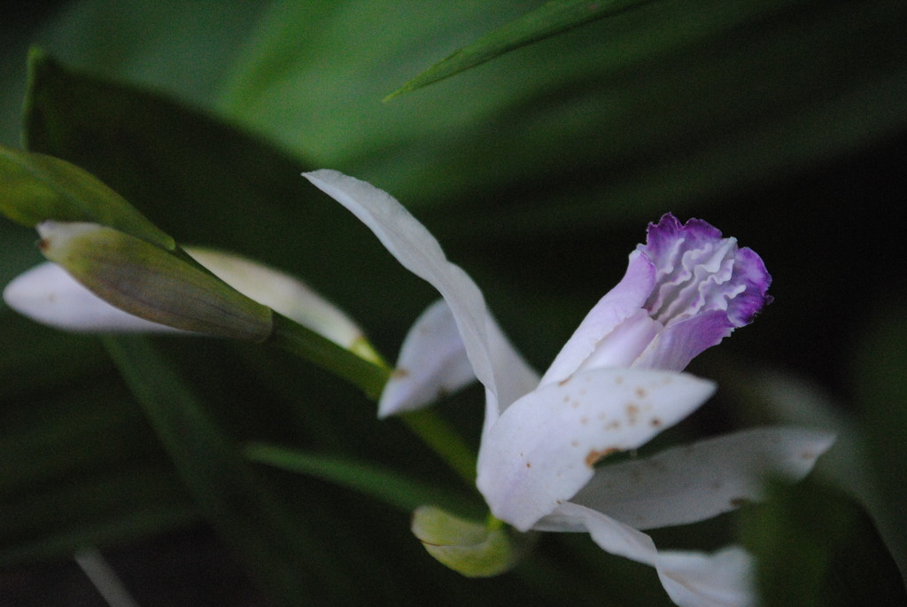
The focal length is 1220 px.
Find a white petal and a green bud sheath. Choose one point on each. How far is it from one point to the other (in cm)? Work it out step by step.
White petal: at (701, 476), depth ~ 11.7 cm
Green bud sheath: at (151, 281), depth ~ 10.6 cm
Offset across the image ~ 5.3 cm
Depth offset = 11.7 - 10.6 = 1.1 cm
Straight-line distance = sqrt(offset across the image**2 + depth offset**2) = sqrt(5.3**2 + 1.1**2) = 5.4 cm
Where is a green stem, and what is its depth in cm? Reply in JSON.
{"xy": [373, 389], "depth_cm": 12.2}
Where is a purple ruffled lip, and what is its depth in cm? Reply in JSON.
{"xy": [703, 272], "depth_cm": 11.4}
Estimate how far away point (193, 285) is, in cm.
10.7
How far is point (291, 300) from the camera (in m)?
0.129
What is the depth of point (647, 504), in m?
0.116
